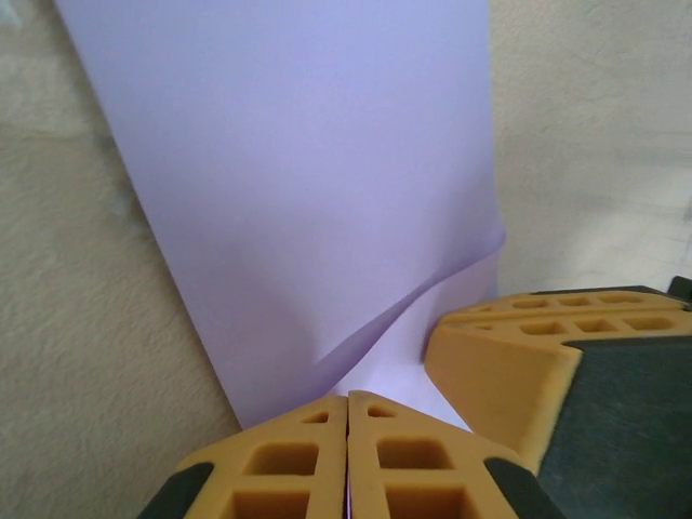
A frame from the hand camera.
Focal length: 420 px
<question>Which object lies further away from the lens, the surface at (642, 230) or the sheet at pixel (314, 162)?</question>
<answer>The surface at (642, 230)</answer>
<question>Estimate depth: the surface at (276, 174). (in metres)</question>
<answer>About 0.08 m</answer>
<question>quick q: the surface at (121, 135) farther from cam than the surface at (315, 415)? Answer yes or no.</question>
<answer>No</answer>
